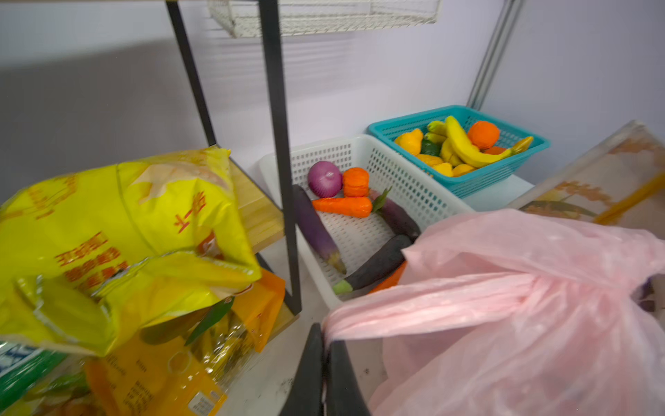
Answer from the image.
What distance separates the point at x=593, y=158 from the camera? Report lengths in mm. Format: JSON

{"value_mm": 280}

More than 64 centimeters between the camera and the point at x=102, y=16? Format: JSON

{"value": false}

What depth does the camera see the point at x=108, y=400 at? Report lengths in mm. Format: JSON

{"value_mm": 223}

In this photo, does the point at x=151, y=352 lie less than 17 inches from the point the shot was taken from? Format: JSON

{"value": true}

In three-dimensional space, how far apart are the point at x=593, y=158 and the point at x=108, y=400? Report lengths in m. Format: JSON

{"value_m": 0.579}

